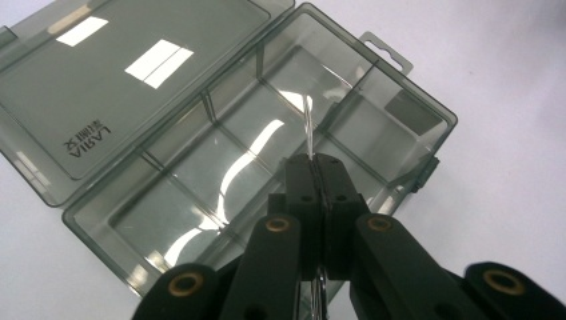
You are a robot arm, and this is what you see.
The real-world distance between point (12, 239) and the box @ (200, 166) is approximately 118 millimeters.
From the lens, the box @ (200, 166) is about 197 millimeters away.
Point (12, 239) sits 173 millimeters from the camera.
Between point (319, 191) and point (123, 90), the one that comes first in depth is point (319, 191).
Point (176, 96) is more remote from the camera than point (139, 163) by 37 millimeters.
